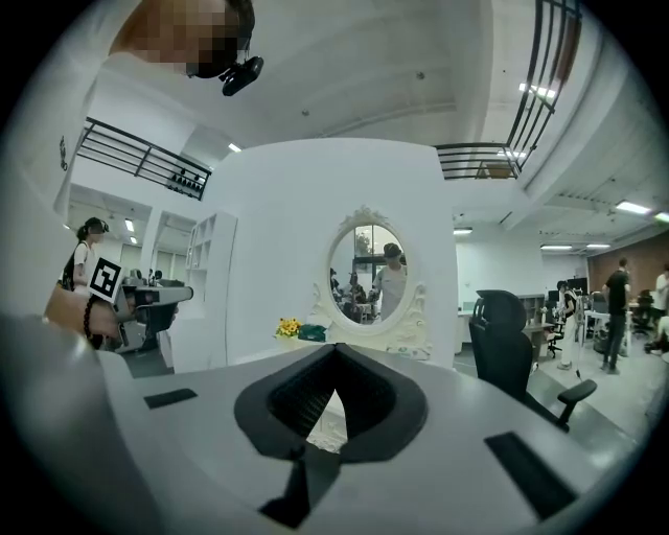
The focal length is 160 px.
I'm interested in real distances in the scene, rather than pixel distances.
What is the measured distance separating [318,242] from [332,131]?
181.85 inches

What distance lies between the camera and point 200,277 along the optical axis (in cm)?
149.2

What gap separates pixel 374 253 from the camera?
86.6cm

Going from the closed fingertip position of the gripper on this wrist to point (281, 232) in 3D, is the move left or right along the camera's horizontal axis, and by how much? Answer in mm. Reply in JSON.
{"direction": "left", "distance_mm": 420}

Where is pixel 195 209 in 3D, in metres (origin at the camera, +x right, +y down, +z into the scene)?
(-2.933, -1.214, 2.590)

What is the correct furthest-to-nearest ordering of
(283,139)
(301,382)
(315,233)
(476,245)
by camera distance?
(283,139) > (476,245) > (315,233) > (301,382)

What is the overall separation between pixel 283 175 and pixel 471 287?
12.035 ft

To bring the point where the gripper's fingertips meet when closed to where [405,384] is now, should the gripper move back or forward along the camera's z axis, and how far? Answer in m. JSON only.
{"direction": "back", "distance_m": 0.049}

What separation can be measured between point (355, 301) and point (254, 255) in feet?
3.413

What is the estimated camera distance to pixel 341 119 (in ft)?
11.095

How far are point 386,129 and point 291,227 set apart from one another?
14.127 ft

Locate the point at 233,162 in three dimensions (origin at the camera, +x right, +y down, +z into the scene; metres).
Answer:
(-1.771, -1.829, 2.185)

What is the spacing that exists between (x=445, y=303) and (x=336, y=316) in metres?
0.577

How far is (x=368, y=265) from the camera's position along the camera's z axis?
876 mm

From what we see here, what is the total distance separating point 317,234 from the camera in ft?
3.398

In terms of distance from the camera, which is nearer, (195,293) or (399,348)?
(399,348)

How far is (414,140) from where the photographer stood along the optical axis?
124.71 inches

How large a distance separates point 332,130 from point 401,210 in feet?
15.199

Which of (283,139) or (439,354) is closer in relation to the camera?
(439,354)

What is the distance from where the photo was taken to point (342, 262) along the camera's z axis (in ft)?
3.116

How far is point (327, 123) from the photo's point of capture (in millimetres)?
3497

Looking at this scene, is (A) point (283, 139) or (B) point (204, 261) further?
(A) point (283, 139)

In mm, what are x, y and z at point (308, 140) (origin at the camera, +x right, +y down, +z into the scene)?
(-257, -1250, 1306)

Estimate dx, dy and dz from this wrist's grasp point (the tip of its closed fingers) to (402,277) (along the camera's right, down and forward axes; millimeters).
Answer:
(356, 1, 664)

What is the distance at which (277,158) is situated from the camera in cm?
148.7

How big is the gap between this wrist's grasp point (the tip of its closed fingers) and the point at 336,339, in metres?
0.830

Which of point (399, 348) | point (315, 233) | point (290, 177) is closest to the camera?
point (399, 348)
